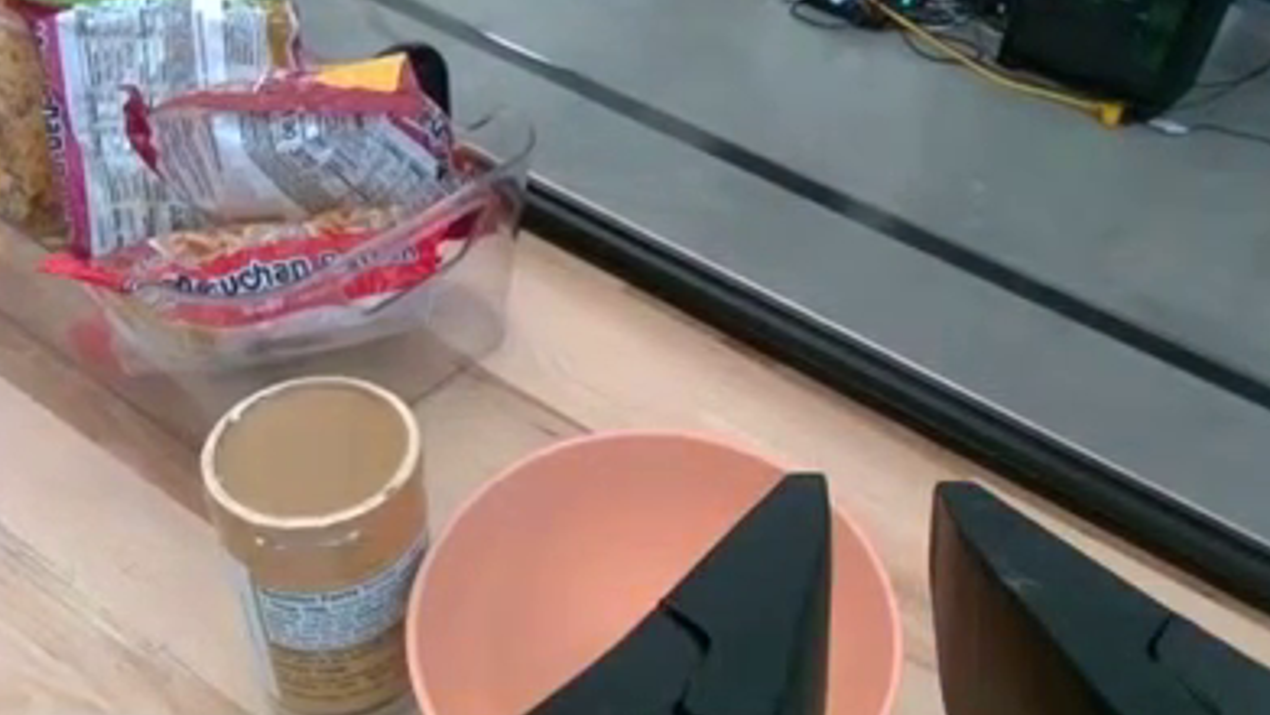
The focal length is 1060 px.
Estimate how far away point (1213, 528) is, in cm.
47.8
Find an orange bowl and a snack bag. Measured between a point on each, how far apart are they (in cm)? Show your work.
Orange bowl: at (579, 534), depth ≈ 37.7 cm
Snack bag: at (300, 144), depth ≈ 39.6 cm
Difference across the image ≈ 18.0 cm
Depth difference = 39.6 - 37.7 = 1.9 cm
Straight-line distance = √(difference across the image² + depth difference²) = √(18.0² + 1.9²) = 18.1 cm
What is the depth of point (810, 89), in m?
2.63
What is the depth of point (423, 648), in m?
0.30
